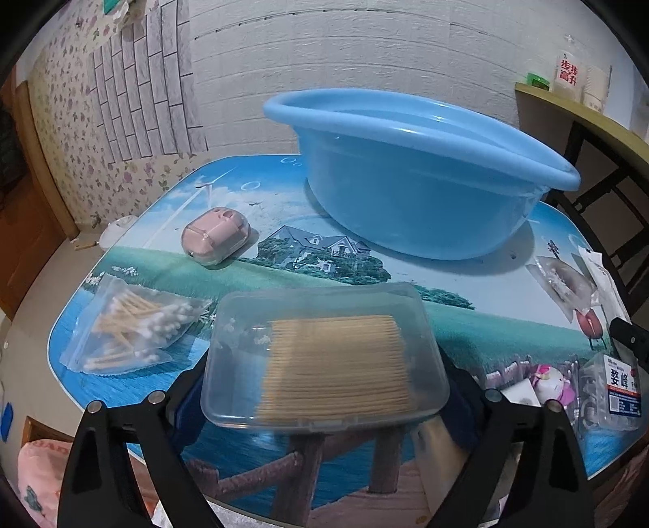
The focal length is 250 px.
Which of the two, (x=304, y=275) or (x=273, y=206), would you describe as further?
(x=273, y=206)

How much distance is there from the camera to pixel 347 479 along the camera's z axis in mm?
78

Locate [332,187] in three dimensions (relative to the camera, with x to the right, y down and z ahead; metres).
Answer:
(0.005, -0.056, 0.152)

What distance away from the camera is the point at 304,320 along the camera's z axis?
10.8 centimetres

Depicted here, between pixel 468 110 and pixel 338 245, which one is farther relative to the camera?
pixel 468 110

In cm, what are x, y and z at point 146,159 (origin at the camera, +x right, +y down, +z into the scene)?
(-72.2, -46.9, 74.4)

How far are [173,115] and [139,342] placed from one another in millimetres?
867

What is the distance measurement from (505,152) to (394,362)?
9.6 cm

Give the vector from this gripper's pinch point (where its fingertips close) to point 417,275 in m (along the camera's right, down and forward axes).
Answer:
(0.062, -0.035, 0.027)

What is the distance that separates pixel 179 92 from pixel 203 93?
0.349 feet

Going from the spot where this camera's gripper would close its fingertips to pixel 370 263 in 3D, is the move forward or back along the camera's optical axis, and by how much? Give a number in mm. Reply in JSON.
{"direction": "forward", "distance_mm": 35}

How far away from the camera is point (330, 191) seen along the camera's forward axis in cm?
16.0

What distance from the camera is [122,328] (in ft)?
0.355

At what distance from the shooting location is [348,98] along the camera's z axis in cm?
23.0

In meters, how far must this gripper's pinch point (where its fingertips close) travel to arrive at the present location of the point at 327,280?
0.040

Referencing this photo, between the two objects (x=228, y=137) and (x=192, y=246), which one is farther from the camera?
(x=228, y=137)

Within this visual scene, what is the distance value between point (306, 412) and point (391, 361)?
0.127 feet

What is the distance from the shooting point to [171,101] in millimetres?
557

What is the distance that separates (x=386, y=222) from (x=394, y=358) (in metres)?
0.082

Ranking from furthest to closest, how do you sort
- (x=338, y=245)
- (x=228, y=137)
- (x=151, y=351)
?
(x=228, y=137), (x=338, y=245), (x=151, y=351)

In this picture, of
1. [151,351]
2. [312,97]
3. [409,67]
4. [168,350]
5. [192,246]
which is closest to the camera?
[151,351]

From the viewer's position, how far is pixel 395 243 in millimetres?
156

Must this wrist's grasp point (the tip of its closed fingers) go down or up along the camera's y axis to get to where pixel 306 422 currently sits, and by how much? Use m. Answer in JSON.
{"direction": "down", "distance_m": 0.017}

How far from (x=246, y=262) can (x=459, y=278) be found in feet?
0.489

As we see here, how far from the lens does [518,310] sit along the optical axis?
0.443 feet

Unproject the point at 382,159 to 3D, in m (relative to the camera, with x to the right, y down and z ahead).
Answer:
(0.027, -0.054, 0.105)

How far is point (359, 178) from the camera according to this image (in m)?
0.127
